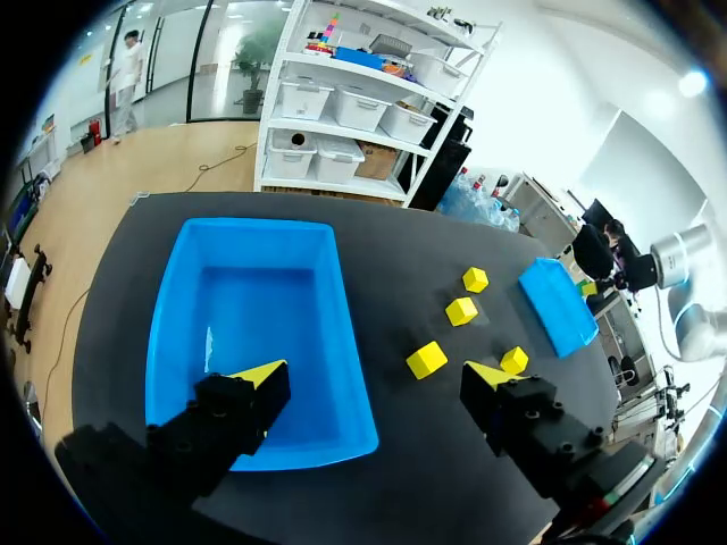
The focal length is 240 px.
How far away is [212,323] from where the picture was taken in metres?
0.21

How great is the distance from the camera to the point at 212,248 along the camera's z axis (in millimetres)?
226

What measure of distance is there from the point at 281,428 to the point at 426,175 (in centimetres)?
184.7

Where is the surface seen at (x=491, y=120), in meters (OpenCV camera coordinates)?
(1.140, -1.533, 1.765)

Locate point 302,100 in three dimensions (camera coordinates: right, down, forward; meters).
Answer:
(-0.393, -0.969, 1.001)

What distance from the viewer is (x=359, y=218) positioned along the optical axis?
15.85 inches

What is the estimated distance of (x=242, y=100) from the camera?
1878 millimetres

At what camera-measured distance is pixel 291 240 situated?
252 millimetres

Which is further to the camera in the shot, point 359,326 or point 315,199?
point 315,199

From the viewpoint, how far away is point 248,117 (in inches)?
79.65

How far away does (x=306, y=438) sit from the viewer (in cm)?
17.8

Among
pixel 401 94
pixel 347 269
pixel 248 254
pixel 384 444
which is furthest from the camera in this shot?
pixel 401 94

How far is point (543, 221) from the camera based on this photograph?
2.46m

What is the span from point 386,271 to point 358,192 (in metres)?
1.38

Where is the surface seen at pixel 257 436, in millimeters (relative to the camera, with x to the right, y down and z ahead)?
(-42, 57, 64)

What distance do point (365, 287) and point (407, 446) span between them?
0.666 ft

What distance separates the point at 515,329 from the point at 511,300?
0.07 meters

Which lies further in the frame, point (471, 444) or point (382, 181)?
point (382, 181)

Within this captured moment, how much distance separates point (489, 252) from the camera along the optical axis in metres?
0.51

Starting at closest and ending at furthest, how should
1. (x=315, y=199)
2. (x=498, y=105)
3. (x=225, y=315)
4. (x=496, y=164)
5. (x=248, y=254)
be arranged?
(x=225, y=315)
(x=248, y=254)
(x=315, y=199)
(x=498, y=105)
(x=496, y=164)

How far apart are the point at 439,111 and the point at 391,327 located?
1.75 metres

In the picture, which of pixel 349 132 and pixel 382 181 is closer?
pixel 349 132

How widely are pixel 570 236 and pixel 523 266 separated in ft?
8.33
